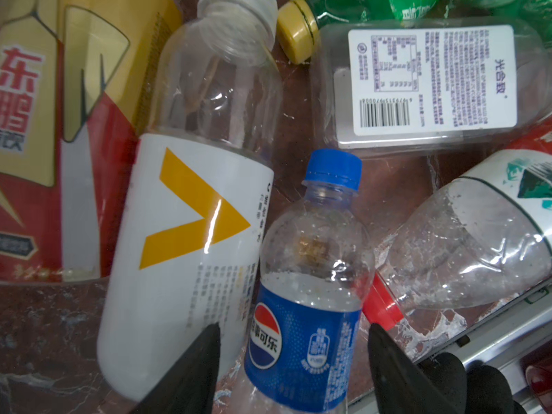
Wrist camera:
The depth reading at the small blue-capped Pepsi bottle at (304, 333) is 0.091 m.
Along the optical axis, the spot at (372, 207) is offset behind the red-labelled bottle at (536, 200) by 0.063 m.
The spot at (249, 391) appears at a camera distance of 0.102 m.
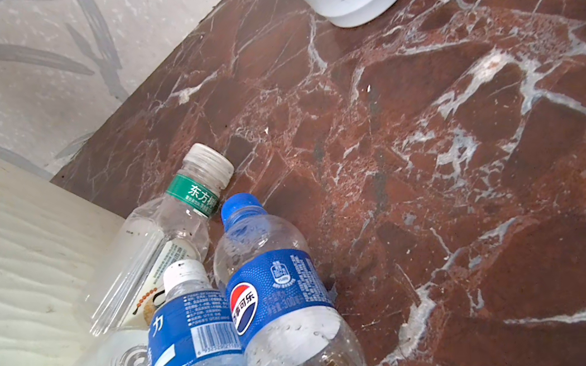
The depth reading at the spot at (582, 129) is 0.185 m.
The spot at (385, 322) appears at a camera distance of 0.208 m.
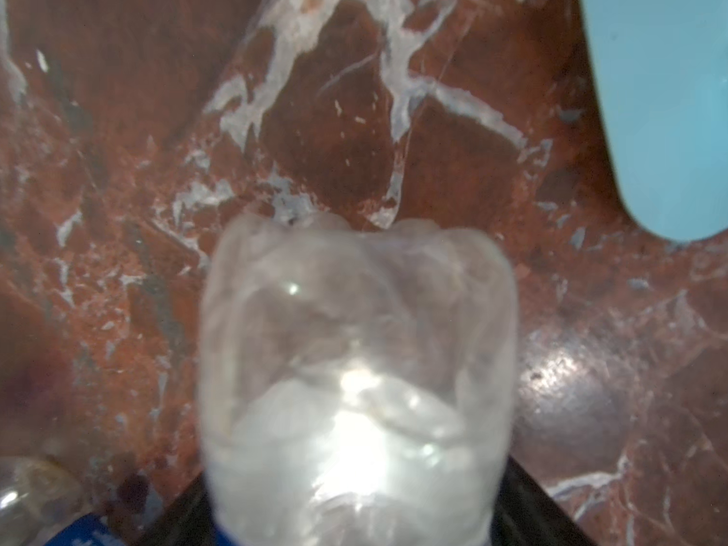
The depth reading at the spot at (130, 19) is 0.096 m.
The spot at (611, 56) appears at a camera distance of 0.068 m.
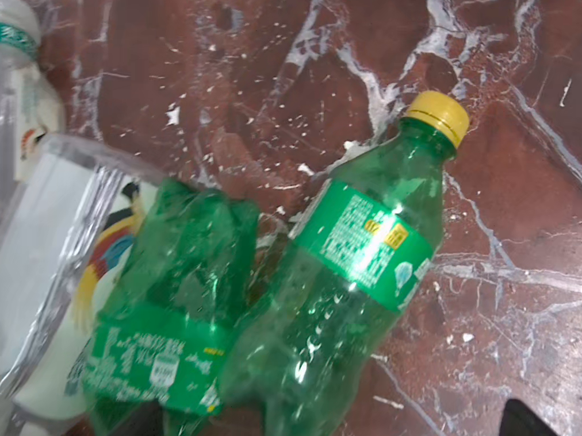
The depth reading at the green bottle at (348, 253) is 0.152 m.
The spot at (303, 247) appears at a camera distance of 0.163 m.
